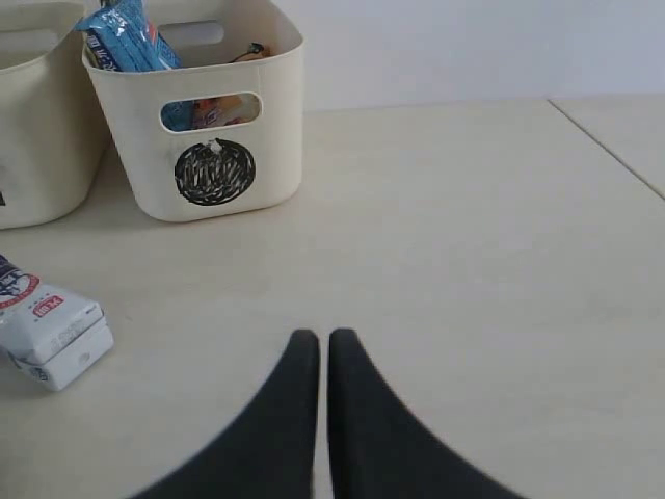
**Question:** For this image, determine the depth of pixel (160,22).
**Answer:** I'd say 57.6 centimeters.

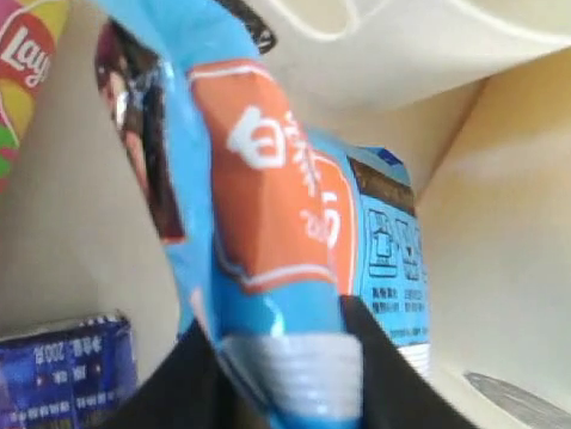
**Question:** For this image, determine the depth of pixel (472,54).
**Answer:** I'd say 13.8 centimeters.

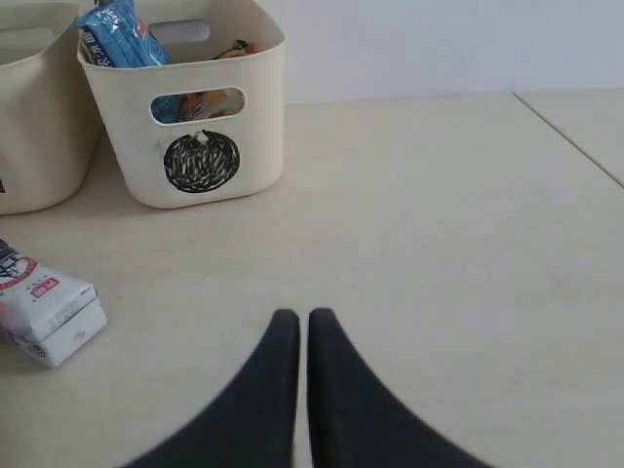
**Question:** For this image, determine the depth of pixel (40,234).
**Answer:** I'd say 44.1 centimeters.

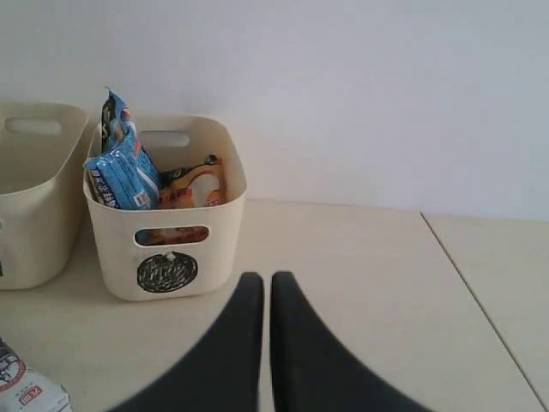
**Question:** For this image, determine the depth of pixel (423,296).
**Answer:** I'd say 57.5 centimeters.

